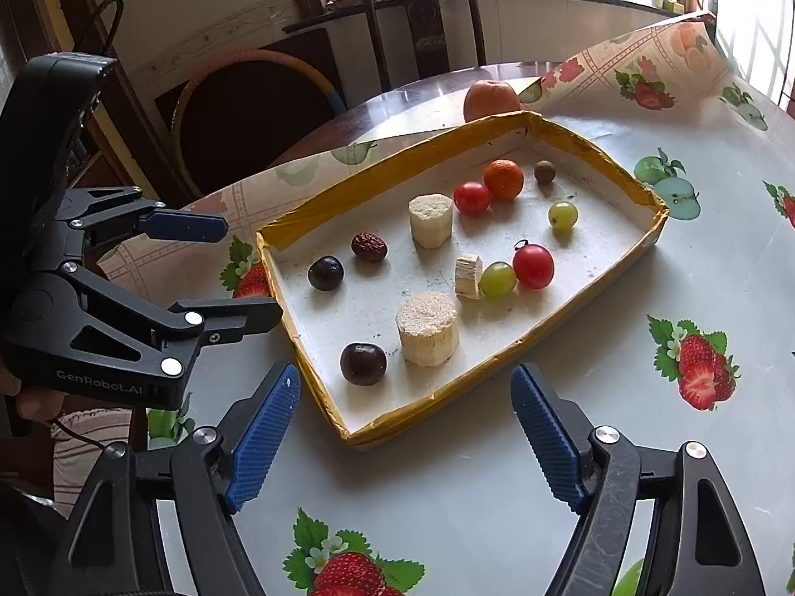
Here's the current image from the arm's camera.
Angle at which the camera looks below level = 54 degrees
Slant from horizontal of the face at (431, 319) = 8 degrees
